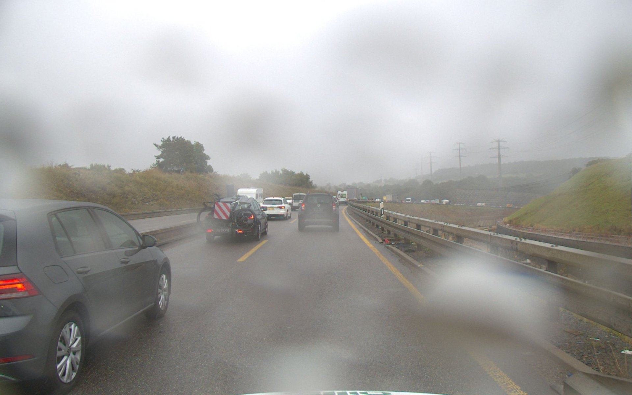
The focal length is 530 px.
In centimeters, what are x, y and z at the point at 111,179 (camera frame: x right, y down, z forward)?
(-2265, -148, 5724)

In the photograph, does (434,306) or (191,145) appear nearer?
(434,306)

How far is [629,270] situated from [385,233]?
51.3 feet

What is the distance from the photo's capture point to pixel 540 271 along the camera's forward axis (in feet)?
19.5

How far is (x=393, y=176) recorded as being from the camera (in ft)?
65.8

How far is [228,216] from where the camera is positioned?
16.4 metres

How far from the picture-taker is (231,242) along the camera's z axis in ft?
53.8

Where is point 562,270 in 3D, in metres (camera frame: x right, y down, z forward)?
(2.97, 0.89, 6.53)

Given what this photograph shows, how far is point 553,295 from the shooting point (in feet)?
18.6

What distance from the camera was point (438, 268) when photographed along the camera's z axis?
10622mm

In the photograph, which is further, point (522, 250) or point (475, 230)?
point (475, 230)

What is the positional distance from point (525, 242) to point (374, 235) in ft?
42.0

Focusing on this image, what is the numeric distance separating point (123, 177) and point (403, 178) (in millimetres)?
51750

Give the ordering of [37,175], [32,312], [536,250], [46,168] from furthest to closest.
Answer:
[46,168], [37,175], [536,250], [32,312]

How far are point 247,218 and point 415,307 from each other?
9802 mm

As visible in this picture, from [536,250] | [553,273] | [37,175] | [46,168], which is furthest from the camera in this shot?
[46,168]

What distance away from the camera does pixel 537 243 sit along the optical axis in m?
6.53

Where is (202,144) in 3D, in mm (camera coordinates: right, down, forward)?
(-3618, -1460, 16181)

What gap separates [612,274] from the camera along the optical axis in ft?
16.3

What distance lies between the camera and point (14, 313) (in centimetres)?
329

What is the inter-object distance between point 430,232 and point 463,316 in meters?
5.76

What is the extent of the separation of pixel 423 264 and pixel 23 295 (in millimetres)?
8794
